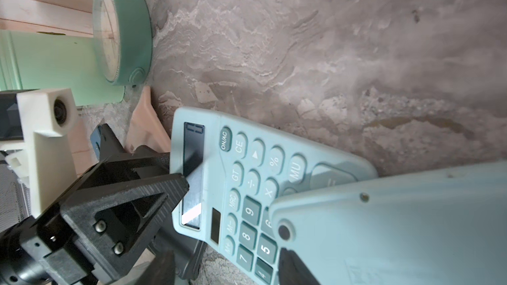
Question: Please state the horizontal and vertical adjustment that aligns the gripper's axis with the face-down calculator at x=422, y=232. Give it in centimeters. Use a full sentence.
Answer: Relative to where the gripper currently aims, the face-down calculator at x=422, y=232 lies 7.9 cm right and 1.4 cm up.

